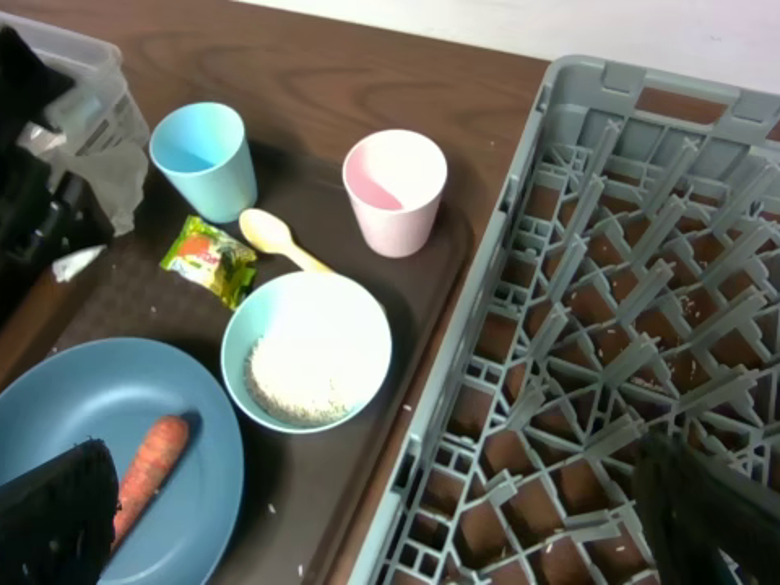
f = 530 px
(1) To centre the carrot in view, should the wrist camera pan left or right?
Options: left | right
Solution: left
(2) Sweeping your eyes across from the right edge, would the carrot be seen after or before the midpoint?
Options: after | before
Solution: after
